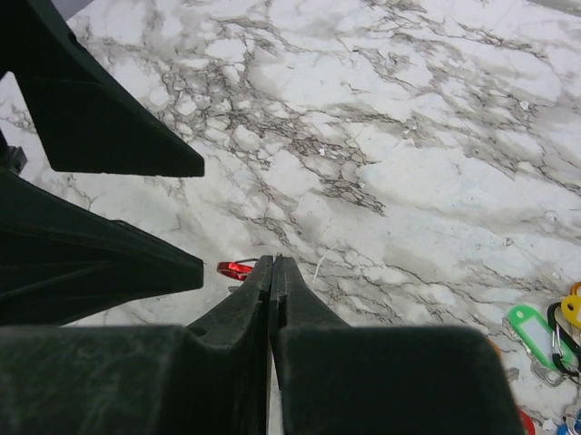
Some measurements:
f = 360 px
Estimate how far from the lens the spot at [474, 172] is. [cm] Answer in a sentence.
The camera sees the spot at [474, 172] at a depth of 32.6 centimeters.
Which is closer to where the photo was taken from, the spot at [306, 156] or the spot at [168, 323]? Answer in a sentence.
Of the spot at [306, 156] and the spot at [168, 323], the shallower in depth is the spot at [168, 323].
Need depth of the spot at [512, 159] from the camera. [cm] Tell me briefly.
The scene depth at the spot at [512, 159] is 32.7 centimeters.
Depth ordering question: the spot at [271, 297] in front of the spot at [146, 187] relative to the camera? Yes or no?
yes
Any idea how far the spot at [168, 323] is from the spot at [306, 156]? [cm] Answer in a sentence.
The distance of the spot at [168, 323] from the spot at [306, 156] is about 20.2 centimeters.
